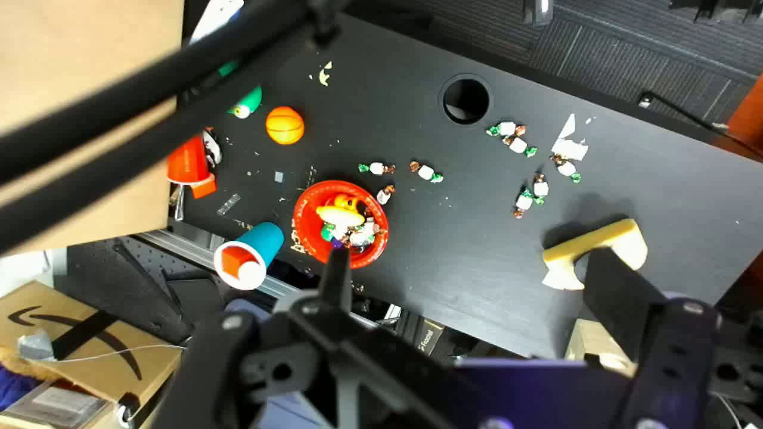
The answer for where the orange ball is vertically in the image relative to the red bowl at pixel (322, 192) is up.
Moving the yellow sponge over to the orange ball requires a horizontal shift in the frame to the left.
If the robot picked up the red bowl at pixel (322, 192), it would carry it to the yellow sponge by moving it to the right in the frame.
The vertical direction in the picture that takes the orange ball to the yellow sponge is down.
